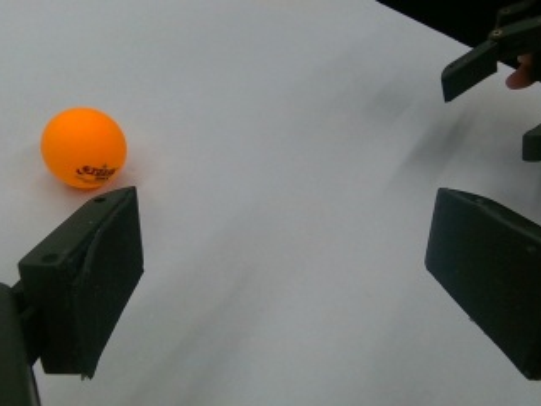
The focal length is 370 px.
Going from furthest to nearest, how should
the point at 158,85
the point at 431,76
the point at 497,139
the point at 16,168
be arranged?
1. the point at 431,76
2. the point at 497,139
3. the point at 158,85
4. the point at 16,168

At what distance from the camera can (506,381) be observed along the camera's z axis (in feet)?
0.619

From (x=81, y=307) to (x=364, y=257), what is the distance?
0.170 metres

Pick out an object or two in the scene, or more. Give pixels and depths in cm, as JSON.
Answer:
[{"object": "ball", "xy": [83, 148], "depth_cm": 16.6}]

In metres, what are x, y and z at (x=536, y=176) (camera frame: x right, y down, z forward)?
(0.214, -0.021, 0.308)

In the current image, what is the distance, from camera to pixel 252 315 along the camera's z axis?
17.3cm

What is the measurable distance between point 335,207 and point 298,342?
0.090 meters

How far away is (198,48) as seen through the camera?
29.8 centimetres

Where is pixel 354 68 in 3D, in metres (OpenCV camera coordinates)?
(0.076, -0.124, 0.342)

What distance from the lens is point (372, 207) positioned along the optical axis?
0.240m

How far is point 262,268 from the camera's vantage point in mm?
190

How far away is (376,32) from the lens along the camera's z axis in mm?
398

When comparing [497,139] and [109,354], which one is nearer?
[109,354]

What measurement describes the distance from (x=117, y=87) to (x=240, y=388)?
0.204 m

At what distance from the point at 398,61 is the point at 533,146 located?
198mm

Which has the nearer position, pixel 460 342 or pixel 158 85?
pixel 460 342

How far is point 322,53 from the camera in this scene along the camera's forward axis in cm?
34.3

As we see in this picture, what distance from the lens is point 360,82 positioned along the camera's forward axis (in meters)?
0.330
